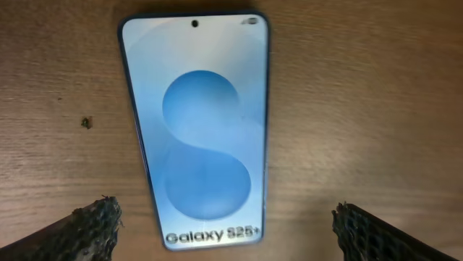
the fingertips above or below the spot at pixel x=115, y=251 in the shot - Above
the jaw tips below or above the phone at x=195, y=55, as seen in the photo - Below
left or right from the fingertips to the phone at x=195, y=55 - Left
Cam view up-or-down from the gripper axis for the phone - Up
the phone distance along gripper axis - 5.6 cm
